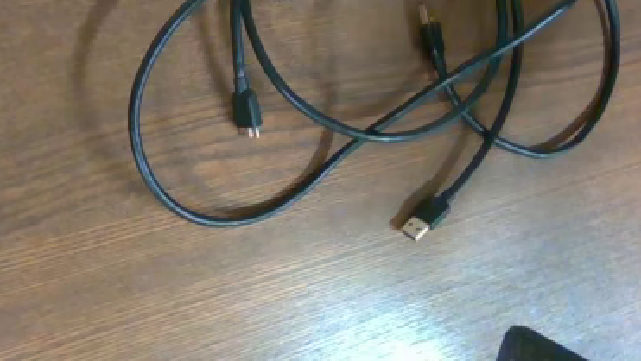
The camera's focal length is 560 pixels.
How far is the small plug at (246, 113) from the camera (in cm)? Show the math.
Physical size ≈ 2.5 cm
Edge pixels: (243, 93), (250, 137)
Size in pixels = √((250 − 243)² + (137 − 93)²) = 45 px
Distance from the camera = focal length × physical size ÷ size in pixels = 560 × 2.5 ÷ 45 = 31.1 cm
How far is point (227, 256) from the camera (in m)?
0.311
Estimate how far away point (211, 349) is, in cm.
30.7
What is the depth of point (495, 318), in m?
0.370
